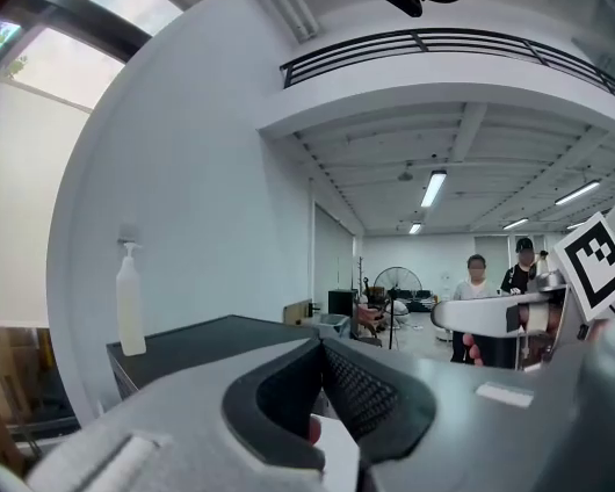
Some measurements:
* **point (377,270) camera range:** 4.91 metres
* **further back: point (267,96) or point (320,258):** point (320,258)
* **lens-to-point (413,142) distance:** 1.70 metres
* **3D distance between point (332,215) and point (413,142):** 2.11 metres
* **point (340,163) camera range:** 2.32 metres
